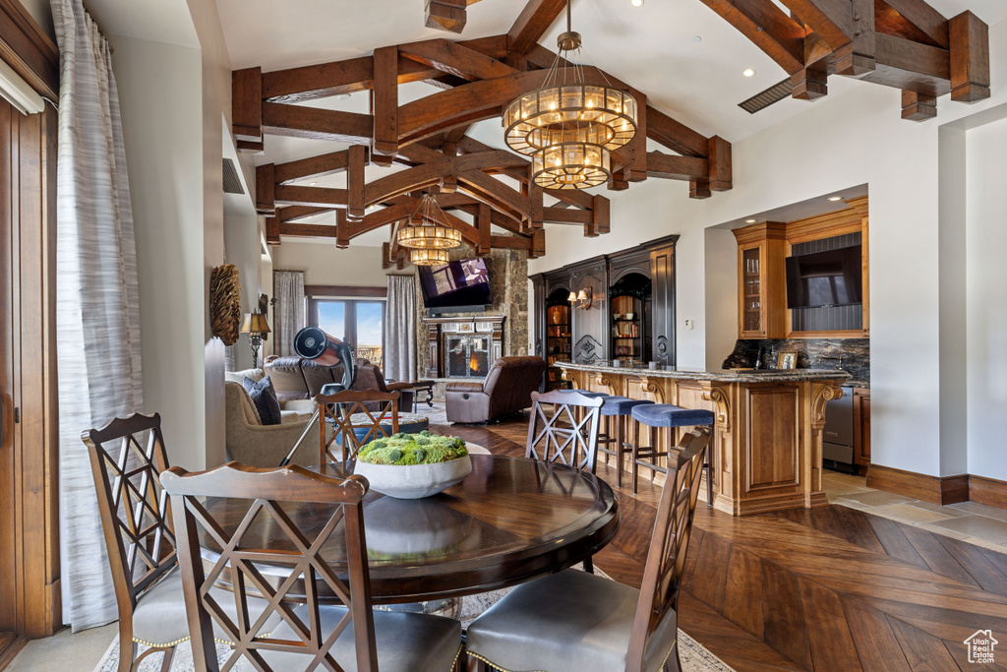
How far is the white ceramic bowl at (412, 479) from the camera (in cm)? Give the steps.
Endpoints: (354, 473), (471, 469)
True size: about 33.9 cm
Size in the image = sqrt((471 - 354)^2 + (473 - 469)^2) = 117 px
Focal length: about 560 px
Depth = focal length * true size / size in the image = 560 * 33.9 / 117 = 162.3 cm
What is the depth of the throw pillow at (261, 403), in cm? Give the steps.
Endpoints: (249, 377), (267, 424)
True size: about 38.3 cm
Size in the image = sqrt((267 - 249)^2 + (424 - 377)^2) = 50 px
Depth = focal length * true size / size in the image = 560 * 38.3 / 50 = 429.0 cm
